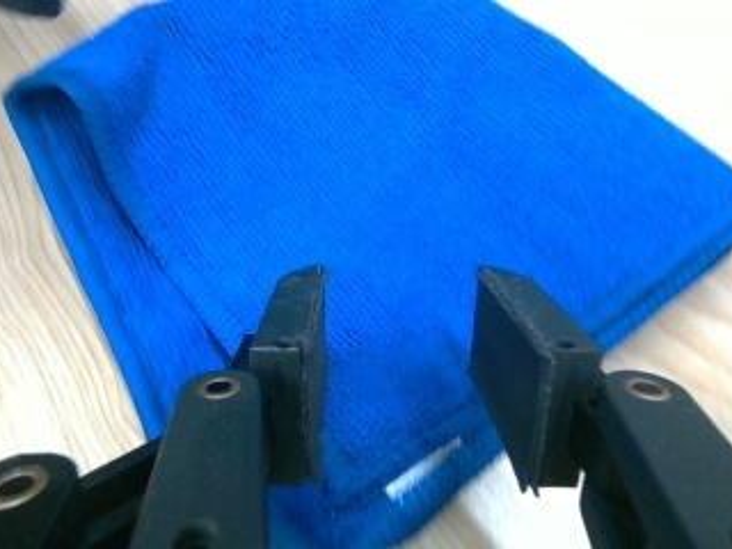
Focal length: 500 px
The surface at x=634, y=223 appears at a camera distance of 0.130m.
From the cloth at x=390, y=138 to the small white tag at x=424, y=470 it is 0.092m.
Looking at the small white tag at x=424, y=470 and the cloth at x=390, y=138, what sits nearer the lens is the small white tag.
